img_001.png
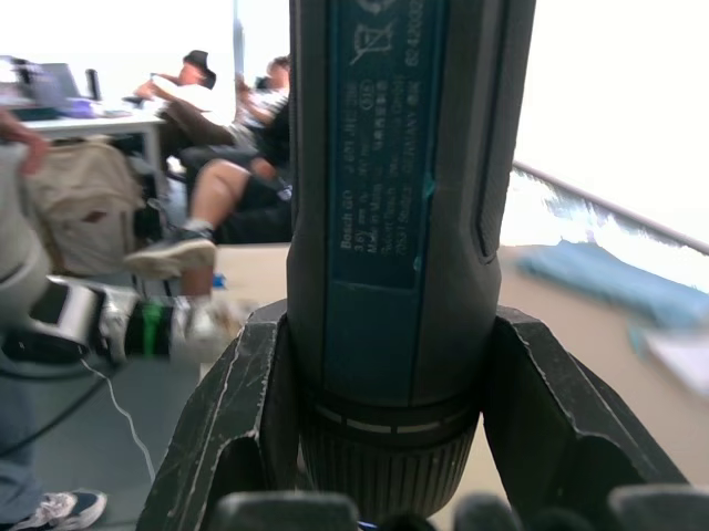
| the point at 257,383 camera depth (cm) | 6.3 |
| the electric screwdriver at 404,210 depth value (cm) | 6.0 |
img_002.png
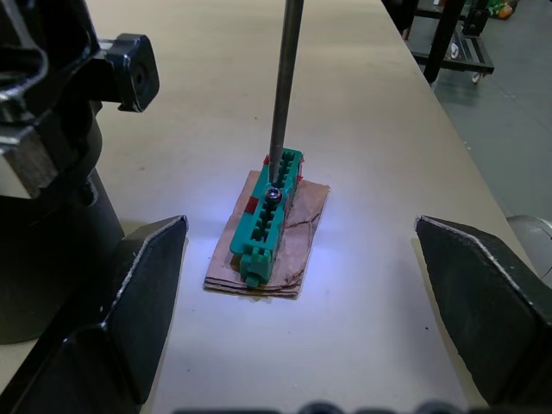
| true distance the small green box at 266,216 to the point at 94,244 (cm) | 4.6 |
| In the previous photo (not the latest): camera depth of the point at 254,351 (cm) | 7.1 |
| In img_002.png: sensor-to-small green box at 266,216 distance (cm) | 10.1 |
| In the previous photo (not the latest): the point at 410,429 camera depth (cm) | 7.5 |
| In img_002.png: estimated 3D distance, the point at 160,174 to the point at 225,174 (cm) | 2.4 |
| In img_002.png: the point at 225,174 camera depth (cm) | 12.8 |
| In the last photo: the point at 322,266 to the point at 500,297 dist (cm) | 4.8 |
